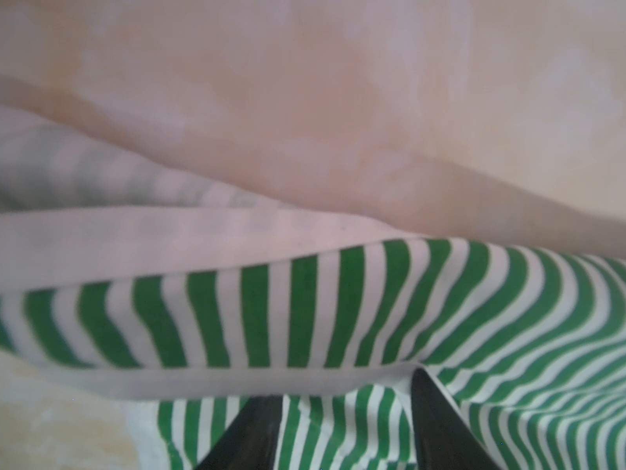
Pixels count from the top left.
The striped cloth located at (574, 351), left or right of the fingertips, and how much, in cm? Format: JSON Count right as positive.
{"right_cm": 7.0}
